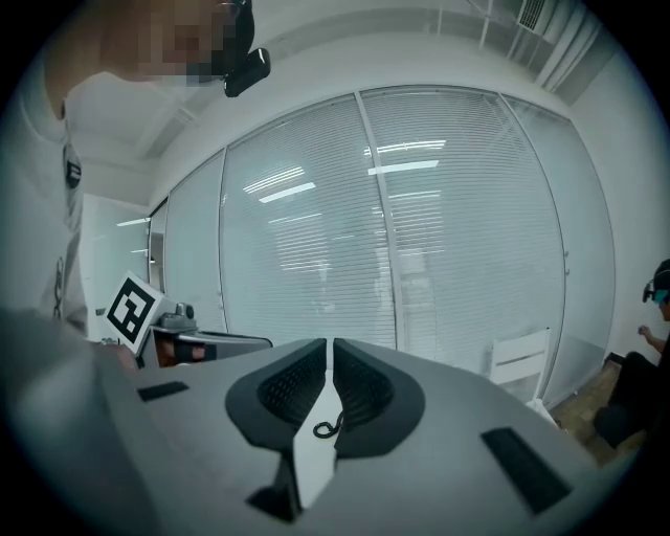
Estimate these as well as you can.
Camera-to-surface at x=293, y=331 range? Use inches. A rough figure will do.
approx. 32 in
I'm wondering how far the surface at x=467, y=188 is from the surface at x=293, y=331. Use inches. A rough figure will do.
approx. 46 in
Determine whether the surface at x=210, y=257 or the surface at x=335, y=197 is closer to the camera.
the surface at x=335, y=197
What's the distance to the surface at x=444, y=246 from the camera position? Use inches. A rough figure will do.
approx. 25 in
